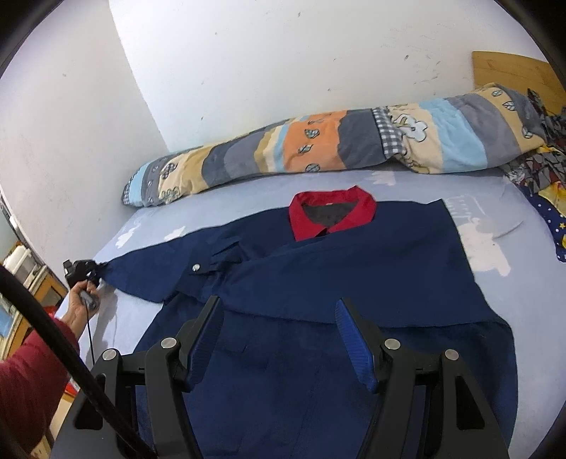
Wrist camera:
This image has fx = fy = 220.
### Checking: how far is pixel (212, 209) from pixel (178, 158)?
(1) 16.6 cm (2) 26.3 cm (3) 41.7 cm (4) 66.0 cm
3

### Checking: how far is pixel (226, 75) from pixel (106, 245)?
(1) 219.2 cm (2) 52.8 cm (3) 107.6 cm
3

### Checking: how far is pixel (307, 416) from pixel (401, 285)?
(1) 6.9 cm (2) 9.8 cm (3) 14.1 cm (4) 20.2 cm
4

